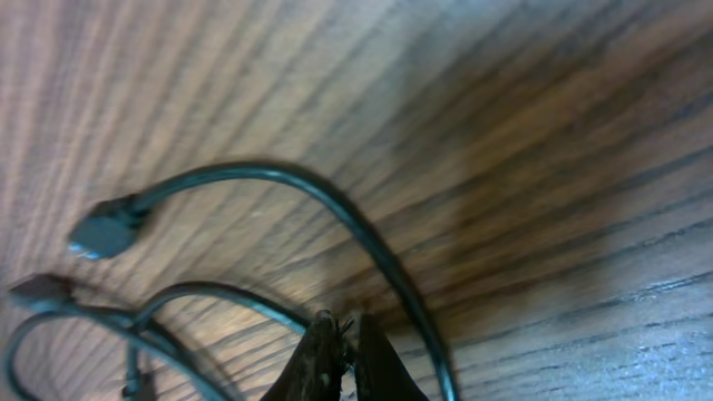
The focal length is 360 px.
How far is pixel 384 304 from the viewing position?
9.6cm

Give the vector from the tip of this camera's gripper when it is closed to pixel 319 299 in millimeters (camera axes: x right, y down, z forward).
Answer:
(-10, -6, 9)

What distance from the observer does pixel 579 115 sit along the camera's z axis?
0.07 meters

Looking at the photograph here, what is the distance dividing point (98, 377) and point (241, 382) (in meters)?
0.10

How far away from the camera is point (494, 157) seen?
0.07 metres

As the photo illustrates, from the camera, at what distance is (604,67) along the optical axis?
0.06 meters

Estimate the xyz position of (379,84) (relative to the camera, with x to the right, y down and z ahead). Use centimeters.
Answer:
(0.6, -2.5, 7.8)

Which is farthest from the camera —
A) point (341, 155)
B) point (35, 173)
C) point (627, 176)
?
point (35, 173)

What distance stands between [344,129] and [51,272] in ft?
0.53

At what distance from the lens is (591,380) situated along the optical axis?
0.08 metres

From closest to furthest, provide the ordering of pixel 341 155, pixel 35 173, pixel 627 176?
pixel 627 176, pixel 341 155, pixel 35 173

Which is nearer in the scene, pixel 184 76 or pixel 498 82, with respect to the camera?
pixel 498 82

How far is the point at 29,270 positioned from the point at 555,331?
216mm

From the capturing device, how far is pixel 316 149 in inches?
3.51

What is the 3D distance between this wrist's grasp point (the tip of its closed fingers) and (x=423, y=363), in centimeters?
2.2

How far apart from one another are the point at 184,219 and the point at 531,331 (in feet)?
0.34

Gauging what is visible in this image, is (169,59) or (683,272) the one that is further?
(169,59)

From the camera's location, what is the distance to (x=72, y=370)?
0.18m

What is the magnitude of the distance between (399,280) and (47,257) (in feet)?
0.53

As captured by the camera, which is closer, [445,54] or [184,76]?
[445,54]

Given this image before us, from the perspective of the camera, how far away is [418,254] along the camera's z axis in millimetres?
87

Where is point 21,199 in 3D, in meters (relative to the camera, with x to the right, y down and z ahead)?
(-0.140, 0.000, 0.151)

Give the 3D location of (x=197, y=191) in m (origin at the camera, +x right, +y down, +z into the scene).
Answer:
(-0.047, -0.002, 0.109)

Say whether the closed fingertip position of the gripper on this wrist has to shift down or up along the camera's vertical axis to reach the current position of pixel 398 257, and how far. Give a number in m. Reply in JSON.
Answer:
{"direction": "up", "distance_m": 0.020}

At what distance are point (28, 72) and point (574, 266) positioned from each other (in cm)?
17.5

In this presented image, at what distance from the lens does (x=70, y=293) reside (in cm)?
15.7

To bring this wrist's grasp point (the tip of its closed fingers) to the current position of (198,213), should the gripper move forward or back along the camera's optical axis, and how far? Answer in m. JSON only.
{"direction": "forward", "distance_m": 0.018}
